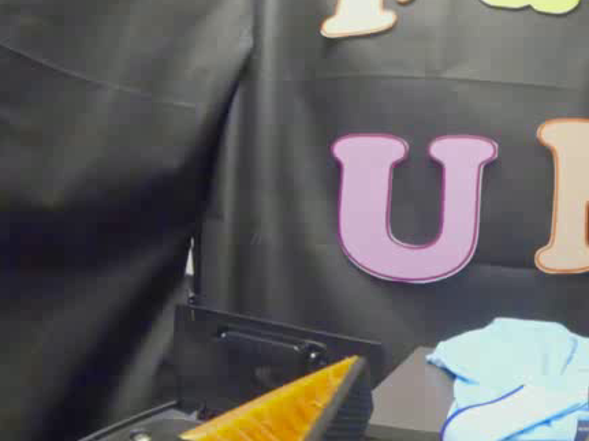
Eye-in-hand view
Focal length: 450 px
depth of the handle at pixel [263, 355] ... 24.5 inches
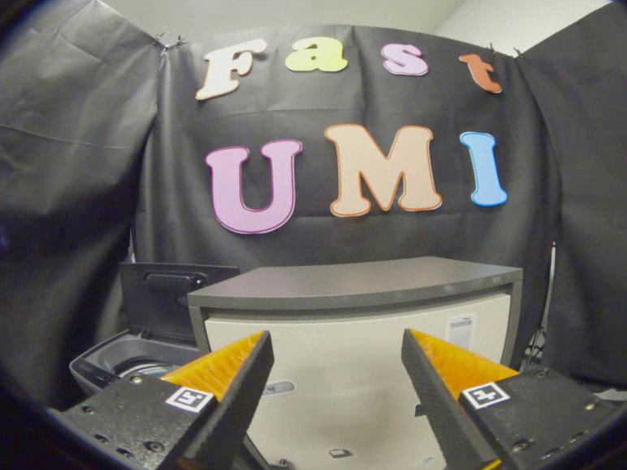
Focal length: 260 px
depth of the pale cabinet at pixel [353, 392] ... 9.3 inches
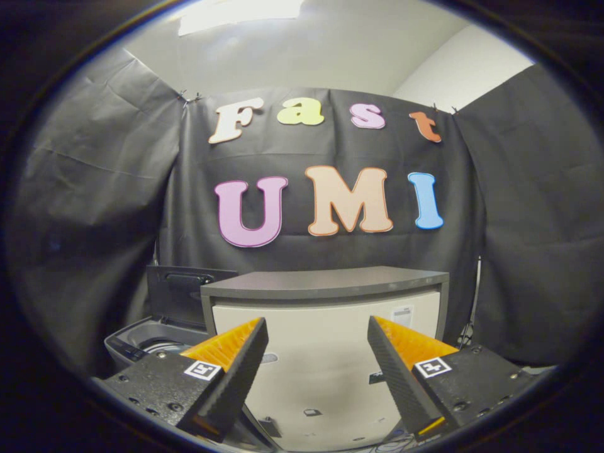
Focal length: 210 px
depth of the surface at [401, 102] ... 36.8 inches
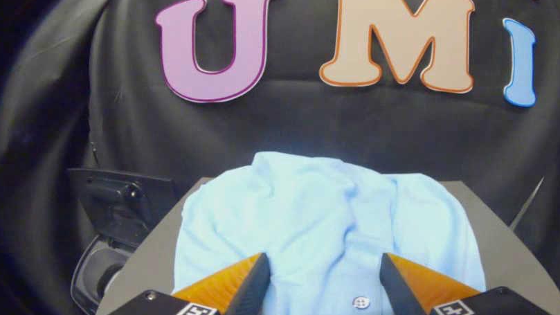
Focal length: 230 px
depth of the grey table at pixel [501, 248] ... 4.5 inches
